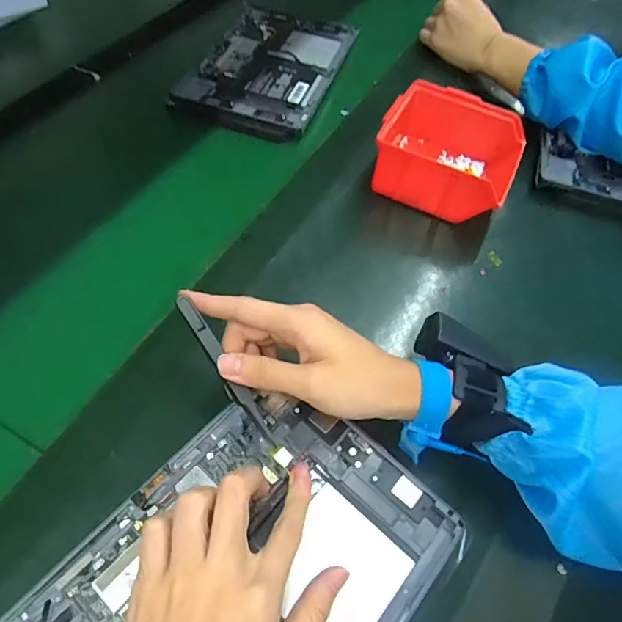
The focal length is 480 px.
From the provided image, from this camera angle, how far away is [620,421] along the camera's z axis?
303 millimetres

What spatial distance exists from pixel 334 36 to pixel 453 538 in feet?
2.197

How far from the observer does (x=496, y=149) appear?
0.533 meters

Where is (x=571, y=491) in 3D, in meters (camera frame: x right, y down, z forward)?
(0.154, 0.107, 0.282)

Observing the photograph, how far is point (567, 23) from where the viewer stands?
96.2cm

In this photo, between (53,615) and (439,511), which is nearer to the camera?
(53,615)

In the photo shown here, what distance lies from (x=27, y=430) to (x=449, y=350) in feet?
1.030

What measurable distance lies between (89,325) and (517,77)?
572mm

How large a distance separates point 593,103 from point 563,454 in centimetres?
41.9

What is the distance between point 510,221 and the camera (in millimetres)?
511

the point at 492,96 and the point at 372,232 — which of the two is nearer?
the point at 372,232

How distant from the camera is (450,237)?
0.491 meters

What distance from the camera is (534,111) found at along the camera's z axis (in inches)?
22.54

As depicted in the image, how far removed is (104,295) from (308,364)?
0.743ft

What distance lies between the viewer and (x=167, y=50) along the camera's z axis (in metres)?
0.676

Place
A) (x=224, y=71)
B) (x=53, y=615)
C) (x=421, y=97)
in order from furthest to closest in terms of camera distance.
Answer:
(x=224, y=71) > (x=421, y=97) > (x=53, y=615)

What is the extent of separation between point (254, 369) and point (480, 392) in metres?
0.147

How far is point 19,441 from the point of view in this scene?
34.4 centimetres

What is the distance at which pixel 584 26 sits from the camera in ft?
3.024

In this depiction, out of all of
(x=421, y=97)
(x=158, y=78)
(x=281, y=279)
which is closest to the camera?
(x=281, y=279)

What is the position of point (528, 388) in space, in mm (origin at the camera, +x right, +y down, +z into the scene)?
(144, 51, 317)

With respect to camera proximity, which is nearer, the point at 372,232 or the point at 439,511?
the point at 439,511

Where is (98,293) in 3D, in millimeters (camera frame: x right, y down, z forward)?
(-187, -15, 422)
